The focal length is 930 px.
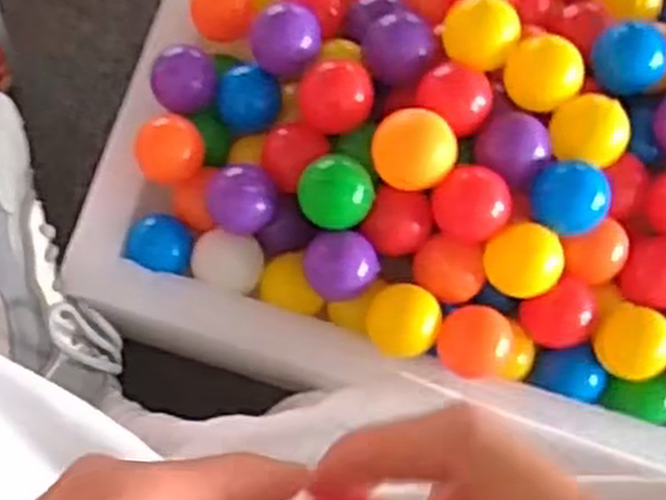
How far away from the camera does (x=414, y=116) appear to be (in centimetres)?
47.0

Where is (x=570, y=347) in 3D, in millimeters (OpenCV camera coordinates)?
(121, 51, 500)

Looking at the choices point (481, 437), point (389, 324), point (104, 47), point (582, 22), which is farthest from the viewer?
point (104, 47)

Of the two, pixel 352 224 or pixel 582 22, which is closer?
pixel 352 224

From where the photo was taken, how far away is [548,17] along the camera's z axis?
55.3 centimetres

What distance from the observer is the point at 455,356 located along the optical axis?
1.582 feet

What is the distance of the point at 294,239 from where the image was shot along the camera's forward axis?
1.673ft

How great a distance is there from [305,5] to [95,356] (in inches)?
8.53

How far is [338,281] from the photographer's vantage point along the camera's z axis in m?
0.480

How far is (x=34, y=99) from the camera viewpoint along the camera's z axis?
23.33 inches

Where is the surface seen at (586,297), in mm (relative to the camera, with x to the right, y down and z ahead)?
(128, 25, 497)

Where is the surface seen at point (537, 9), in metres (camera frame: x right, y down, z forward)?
(0.111, -0.131, 0.555)

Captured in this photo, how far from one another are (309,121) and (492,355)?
15.1 centimetres

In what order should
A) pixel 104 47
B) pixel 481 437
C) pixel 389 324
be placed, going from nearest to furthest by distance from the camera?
pixel 481 437
pixel 389 324
pixel 104 47

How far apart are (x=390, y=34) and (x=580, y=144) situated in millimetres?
112

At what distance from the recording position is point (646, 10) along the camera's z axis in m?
0.568

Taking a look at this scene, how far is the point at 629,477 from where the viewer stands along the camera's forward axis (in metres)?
0.413

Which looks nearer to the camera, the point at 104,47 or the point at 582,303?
the point at 582,303

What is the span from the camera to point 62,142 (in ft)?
1.918

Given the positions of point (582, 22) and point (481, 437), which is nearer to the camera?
point (481, 437)

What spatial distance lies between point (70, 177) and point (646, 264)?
33.4 cm

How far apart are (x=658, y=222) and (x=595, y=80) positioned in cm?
8.3
